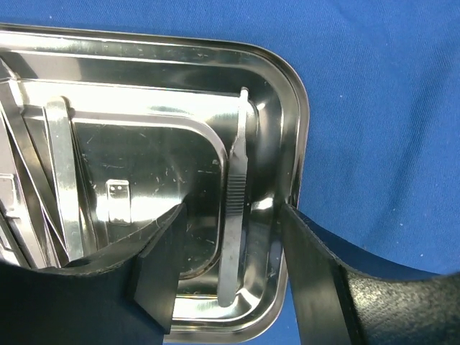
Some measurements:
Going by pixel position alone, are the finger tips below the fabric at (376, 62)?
Yes

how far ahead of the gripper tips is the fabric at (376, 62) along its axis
5 cm

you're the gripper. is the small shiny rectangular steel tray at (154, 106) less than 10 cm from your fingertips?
Yes

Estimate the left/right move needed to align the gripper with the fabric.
7 cm right

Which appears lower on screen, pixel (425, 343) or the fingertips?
Pixel (425, 343)

